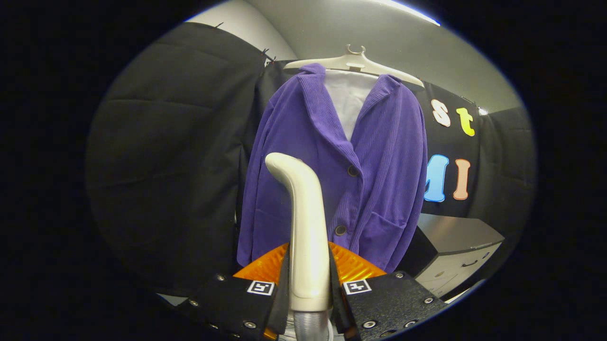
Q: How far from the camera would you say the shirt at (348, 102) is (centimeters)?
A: Roughly 28.3cm from the viewpoint.
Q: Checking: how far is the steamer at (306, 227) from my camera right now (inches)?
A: Maybe 4.8in.
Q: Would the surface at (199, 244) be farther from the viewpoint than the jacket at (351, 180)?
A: yes
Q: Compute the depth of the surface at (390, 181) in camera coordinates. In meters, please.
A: Somewhere near 0.261m.
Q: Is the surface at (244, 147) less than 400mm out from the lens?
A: no
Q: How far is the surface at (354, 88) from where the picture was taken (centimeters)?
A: The surface at (354, 88) sits about 28.0cm away.
